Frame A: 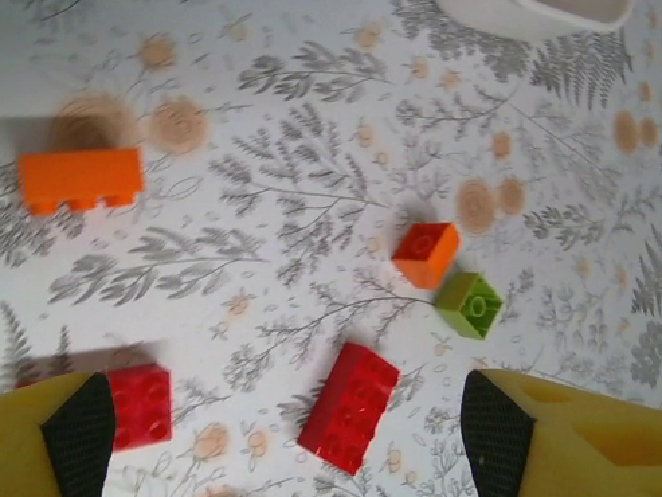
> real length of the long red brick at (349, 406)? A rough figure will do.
0.06 m.
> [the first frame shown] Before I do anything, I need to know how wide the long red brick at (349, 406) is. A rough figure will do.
0.04 m.
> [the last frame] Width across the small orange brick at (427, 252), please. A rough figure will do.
0.03 m.
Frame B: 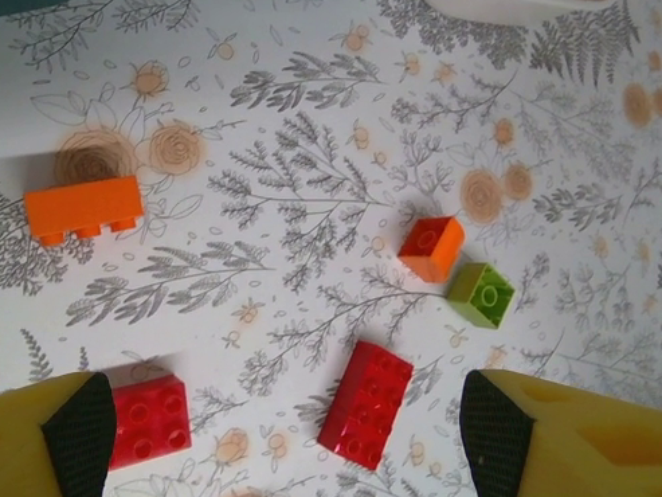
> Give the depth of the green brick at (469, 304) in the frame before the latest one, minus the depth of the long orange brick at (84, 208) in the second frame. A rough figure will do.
0.11 m.
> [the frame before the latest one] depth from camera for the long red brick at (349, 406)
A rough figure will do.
0.28 m.
